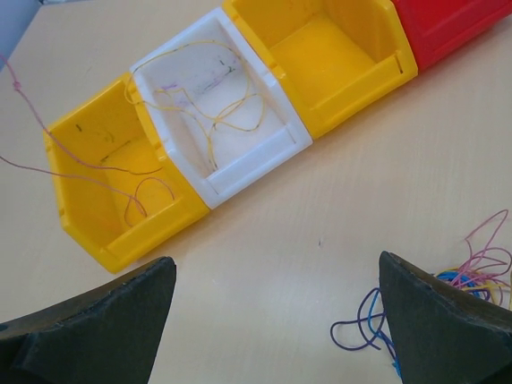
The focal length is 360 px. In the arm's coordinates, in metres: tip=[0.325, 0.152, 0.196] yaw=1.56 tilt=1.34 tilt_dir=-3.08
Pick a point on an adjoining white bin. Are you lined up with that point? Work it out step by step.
Adjoining white bin: pixel (208, 89)
Where the gripper would land if lowered vertically: (344, 327)
Offset right in the image ≈ -0.147 m
Offset up in the image ≈ 0.295 m
Image right, in the arm's axes = (cos(yaw), sin(yaw)) = (cos(1.56), sin(1.56)) = (0.011, 1.000)
Image up, in the arm's axes = (-sin(yaw), cos(yaw)) = (-1.000, 0.011)
Move = offset right * image right + offset up * image up = -0.147 * (0.011, 1.000) + 0.295 * (-1.000, 0.011) = (-0.297, -0.144) m
Goal = tip + move = (0.325, 0.152) + (-0.297, -0.144) = (0.028, 0.008) m
Distance to move = sqrt((-0.297)^2 + (-0.144)^2) = 0.330 m
Lined up (within 0.02 m)? 0.330 >= 0.02, so no
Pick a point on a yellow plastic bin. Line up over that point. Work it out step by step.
Yellow plastic bin: pixel (337, 54)
Where the gripper would land if lowered vertically: (344, 327)
Offset right in the image ≈ 0.019 m
Offset up in the image ≈ 0.300 m
Image right, in the arm's axes = (cos(yaw), sin(yaw)) = (cos(1.56), sin(1.56)) = (0.011, 1.000)
Image up, in the arm's axes = (-sin(yaw), cos(yaw)) = (-1.000, 0.011)
Move = offset right * image right + offset up * image up = 0.019 * (0.011, 1.000) + 0.300 * (-1.000, 0.011) = (-0.300, 0.022) m
Goal = tip + move = (0.325, 0.152) + (-0.300, 0.022) = (0.025, 0.174) m
Distance to move = sqrt((-0.300)^2 + 0.022^2) = 0.301 m
Already lined up (within 0.02 m)? 0.301 >= 0.02, so no
